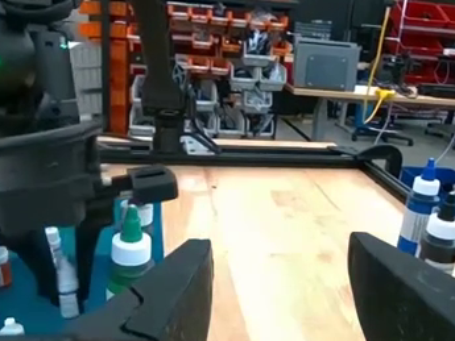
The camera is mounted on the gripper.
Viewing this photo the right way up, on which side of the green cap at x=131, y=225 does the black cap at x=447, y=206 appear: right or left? right
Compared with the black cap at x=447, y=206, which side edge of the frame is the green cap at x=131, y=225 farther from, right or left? right
